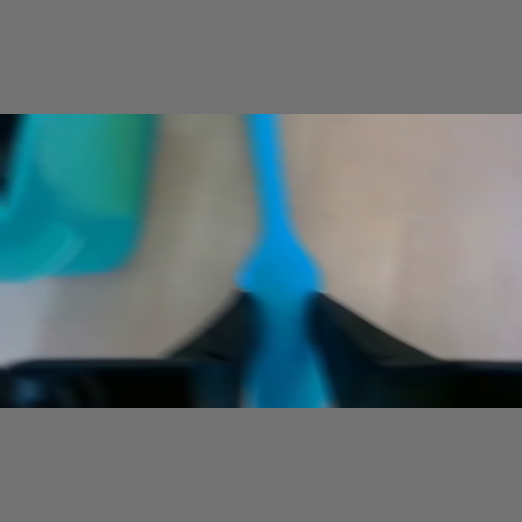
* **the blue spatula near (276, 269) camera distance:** 94 millimetres.
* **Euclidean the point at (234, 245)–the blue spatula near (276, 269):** 17 millimetres.
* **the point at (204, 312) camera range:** 93 millimetres.
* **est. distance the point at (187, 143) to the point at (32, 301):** 79 millimetres.
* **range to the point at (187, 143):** 97 millimetres.
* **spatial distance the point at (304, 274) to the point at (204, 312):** 37 millimetres.
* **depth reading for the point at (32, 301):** 92 millimetres.
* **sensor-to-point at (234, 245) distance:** 95 millimetres.
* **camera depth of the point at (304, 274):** 94 millimetres.
